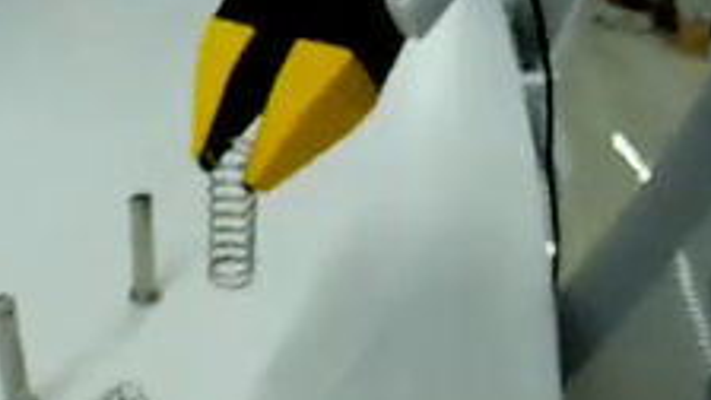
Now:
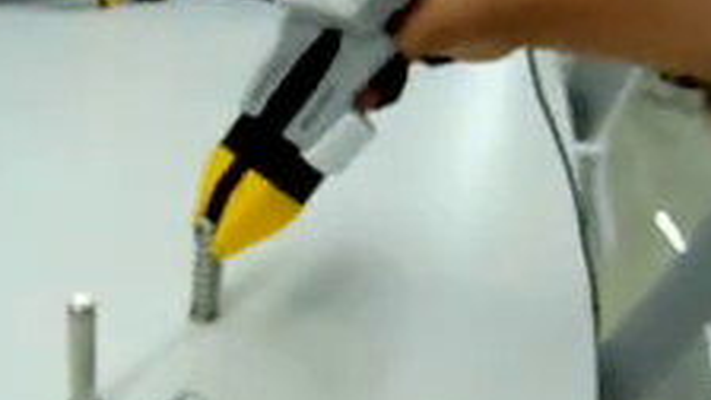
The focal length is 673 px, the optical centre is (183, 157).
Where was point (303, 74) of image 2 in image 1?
moved
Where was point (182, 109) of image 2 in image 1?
[114, 75]
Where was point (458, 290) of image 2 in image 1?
[407, 243]
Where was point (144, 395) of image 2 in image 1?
[80, 390]
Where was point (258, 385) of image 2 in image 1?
[200, 367]
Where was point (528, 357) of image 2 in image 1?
[485, 310]
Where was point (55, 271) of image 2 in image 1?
out of view
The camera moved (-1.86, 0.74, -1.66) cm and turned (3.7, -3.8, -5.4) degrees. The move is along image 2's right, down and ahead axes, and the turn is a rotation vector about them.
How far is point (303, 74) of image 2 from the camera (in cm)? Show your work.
Match in image 1: it moved, so can't triangulate
Estimated depth ≈ 33.7 cm
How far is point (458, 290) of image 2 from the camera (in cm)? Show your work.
Match in image 1: (407, 243)
Lens distortion: too large to triangulate
Estimated depth ≈ 39.3 cm
